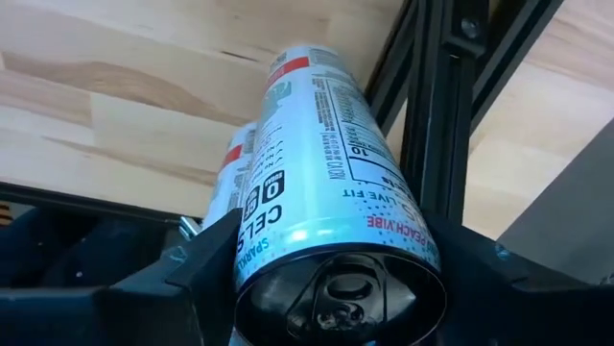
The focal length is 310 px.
### Check whether the silver soda can at pixel [326, 193] lies at a greater depth than the black frame rail at pixel [446, 87]. Yes or no?
No

### Measure the straight-line distance from the spot at [157, 327] to the black frame rail at pixel [446, 87].
Approximately 5.0 in.

### Where along the depth axis is the spot at [276, 242], counting from the camera?
It's 2.9 in away.

### Less than 5 in from the camera: is that where the spot at [392, 82] is? Yes or no?
No

### hey which is further back, the spot at [157, 327] or the spot at [425, 235]
Farther: the spot at [425, 235]

### How far back from the lens is the spot at [572, 70]?
Around 8.1 in.

### What's the distance to the spot at [364, 292] from the camera position?
3.1 in or so.

### What's the distance to the spot at [169, 71] from the camera position?
It's about 7.6 in away.

